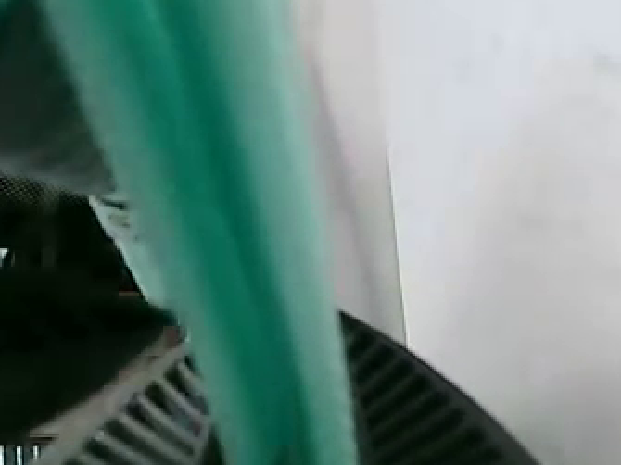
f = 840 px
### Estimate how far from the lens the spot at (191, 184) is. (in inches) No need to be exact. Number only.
4

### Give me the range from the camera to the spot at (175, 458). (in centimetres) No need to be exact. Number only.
10

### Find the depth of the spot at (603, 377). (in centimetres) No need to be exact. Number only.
21

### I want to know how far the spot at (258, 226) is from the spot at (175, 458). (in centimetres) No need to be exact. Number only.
3

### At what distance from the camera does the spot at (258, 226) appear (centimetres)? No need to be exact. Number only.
10

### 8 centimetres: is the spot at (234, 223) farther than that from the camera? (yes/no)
yes

